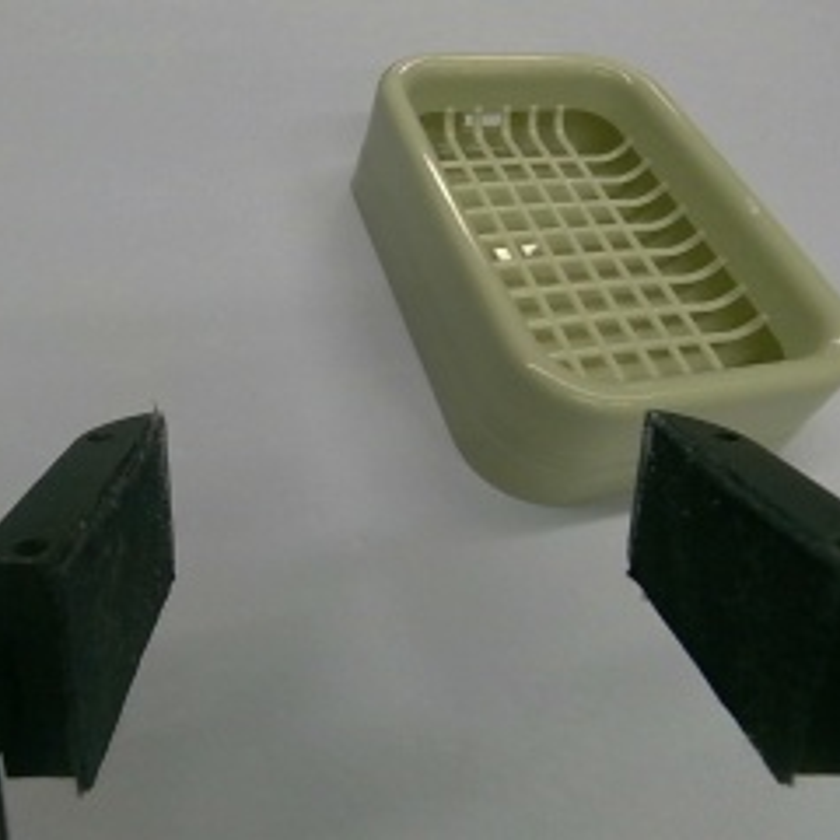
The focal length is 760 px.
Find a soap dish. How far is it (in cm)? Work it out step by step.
Position in the image: (600, 264)
Edges: (406, 330), (750, 190)
Span in pixels = sqrt((750 - 406)**2 + (330 - 190)**2) = 371 px
Actual span ~ 9.3 cm
Depth = focal length * actual span / span in pixels = 760 * 9.3 / 371 = 19.1 cm
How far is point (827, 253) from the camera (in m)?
0.23
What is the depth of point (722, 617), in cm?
8.4
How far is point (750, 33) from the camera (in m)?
0.31
